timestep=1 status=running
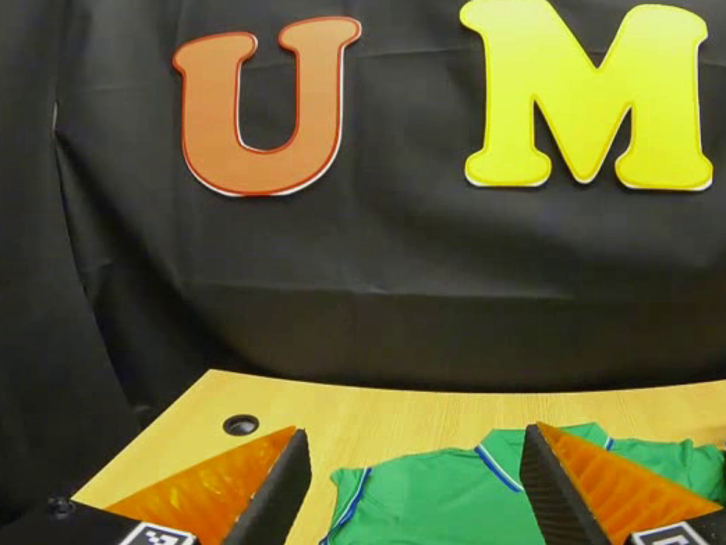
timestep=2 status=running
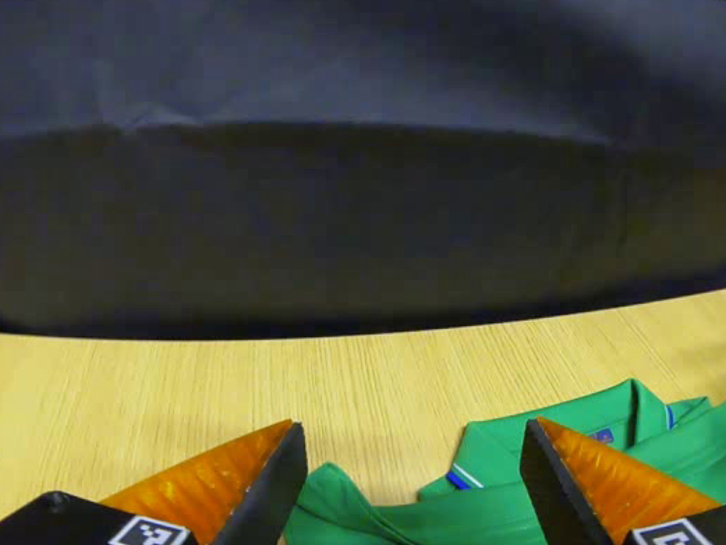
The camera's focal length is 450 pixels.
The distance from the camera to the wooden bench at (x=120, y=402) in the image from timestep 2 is 25.3 cm.
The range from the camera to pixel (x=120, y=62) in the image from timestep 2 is 19.0 cm.
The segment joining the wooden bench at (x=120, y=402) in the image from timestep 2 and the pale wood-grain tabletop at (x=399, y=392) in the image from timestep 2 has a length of 18.6 cm.
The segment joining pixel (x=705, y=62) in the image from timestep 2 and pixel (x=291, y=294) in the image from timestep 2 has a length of 36.4 cm.
